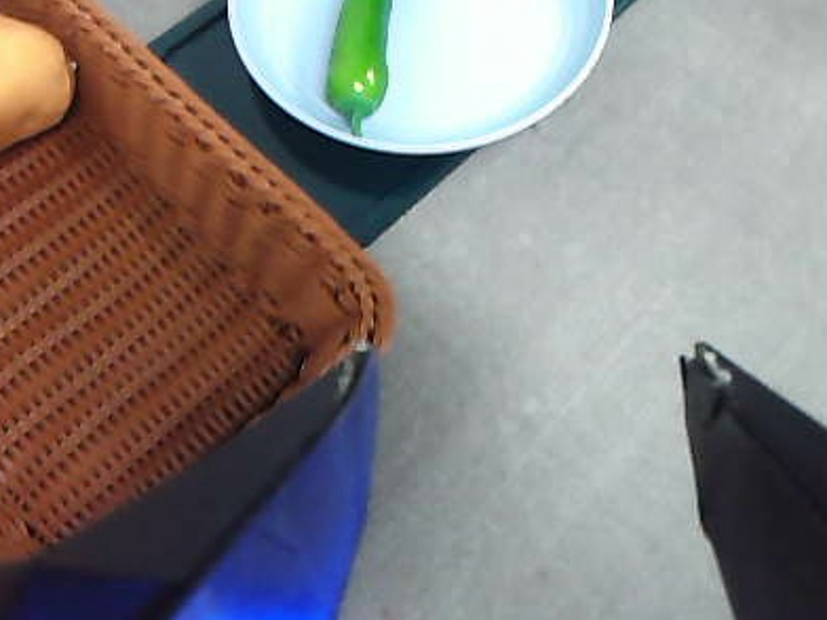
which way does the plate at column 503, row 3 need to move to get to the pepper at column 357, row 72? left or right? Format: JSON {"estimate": "left"}
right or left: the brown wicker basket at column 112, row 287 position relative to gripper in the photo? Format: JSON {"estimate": "left"}
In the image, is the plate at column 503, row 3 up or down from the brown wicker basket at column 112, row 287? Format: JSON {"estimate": "up"}
